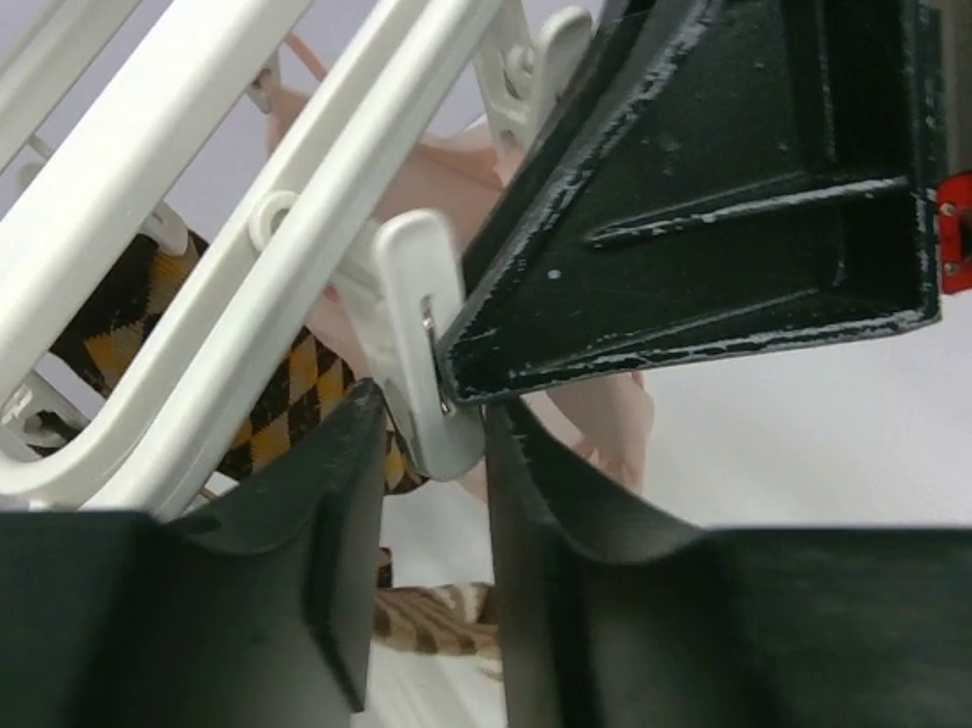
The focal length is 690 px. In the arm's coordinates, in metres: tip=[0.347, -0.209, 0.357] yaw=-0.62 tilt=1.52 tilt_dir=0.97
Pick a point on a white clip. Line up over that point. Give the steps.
White clip: pixel (418, 325)
Spot straight below the gripper: (430, 400)
Gap right in the image ≈ 0.006 m
Gap up in the image ≈ 0.002 m
Image right, in the arm's axes = (cos(yaw), sin(yaw)) = (cos(-0.62), sin(-0.62)) = (0.814, -0.581)
Image up, in the arm's axes = (-sin(yaw), cos(yaw)) = (0.581, 0.814)
Move = gap right * image right + gap up * image up = 0.006 * (0.814, -0.581) + 0.002 * (0.581, 0.814) = (0.006, -0.002) m
Target = tip + move = (0.347, -0.209) + (0.006, -0.002) = (0.353, -0.211) m
Length of the move = sqrt(0.006^2 + (-0.002)^2) = 0.006 m
Lined up before moving (within 0.02 m)? 0.006 < 0.02, so yes
